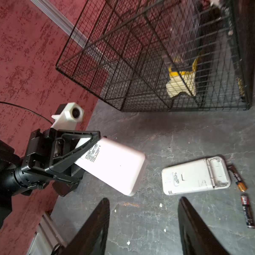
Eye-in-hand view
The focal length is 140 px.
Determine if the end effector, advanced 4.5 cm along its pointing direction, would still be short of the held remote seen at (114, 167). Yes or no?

yes

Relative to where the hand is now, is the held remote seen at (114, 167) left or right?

From what I can see, left.

